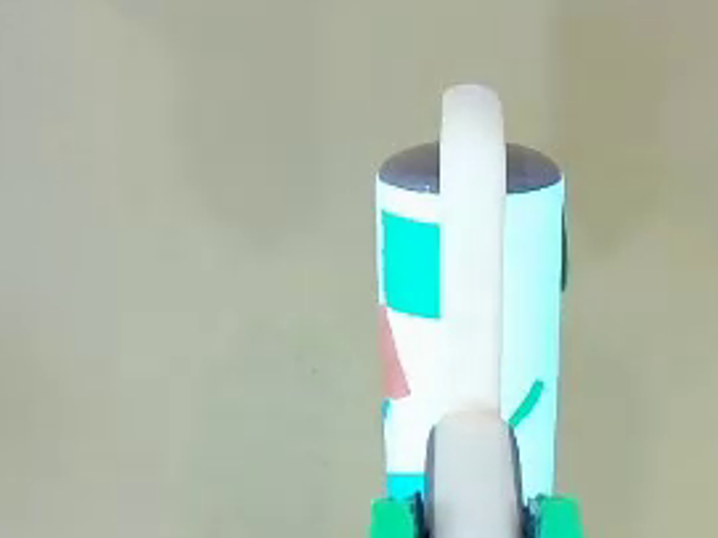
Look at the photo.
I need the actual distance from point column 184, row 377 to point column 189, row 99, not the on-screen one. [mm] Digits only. 121
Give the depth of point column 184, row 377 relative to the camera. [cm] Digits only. 41.9
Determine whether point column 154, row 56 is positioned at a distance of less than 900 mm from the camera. yes
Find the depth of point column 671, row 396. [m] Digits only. 0.383
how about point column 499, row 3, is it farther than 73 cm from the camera no
